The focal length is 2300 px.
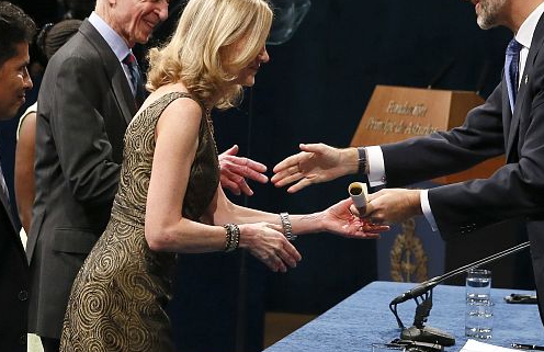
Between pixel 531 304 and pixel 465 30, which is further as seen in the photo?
pixel 465 30

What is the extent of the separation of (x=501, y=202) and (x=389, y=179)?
1.38m

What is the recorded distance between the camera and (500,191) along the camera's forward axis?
5.84 m

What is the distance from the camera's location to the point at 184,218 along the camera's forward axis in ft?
18.7

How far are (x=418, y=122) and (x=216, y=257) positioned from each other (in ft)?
4.50

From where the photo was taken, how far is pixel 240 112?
12.7 m

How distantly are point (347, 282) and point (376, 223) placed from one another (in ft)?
33.9

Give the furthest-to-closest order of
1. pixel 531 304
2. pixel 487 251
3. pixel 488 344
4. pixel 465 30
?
1. pixel 465 30
2. pixel 487 251
3. pixel 531 304
4. pixel 488 344

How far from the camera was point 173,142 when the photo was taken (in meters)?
5.61

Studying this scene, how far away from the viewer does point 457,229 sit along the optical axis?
6.08 m

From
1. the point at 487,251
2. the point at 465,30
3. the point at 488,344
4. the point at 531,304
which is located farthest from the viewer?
the point at 465,30

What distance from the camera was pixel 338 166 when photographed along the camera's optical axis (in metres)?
7.27

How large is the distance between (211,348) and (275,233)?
24.5 feet

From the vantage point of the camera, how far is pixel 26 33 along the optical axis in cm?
571

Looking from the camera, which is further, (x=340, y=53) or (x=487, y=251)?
(x=340, y=53)

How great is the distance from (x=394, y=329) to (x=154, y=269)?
4.00 feet

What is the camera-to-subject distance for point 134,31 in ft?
25.1

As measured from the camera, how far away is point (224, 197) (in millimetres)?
6841

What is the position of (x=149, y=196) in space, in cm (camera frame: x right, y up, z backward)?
(-30, -5, -563)

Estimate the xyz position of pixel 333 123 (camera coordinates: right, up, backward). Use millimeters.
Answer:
(447, 380, -16590)

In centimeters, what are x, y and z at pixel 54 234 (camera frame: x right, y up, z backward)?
(-67, -18, -711)

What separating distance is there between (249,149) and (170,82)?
6.92 meters

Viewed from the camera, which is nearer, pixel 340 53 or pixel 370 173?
pixel 370 173
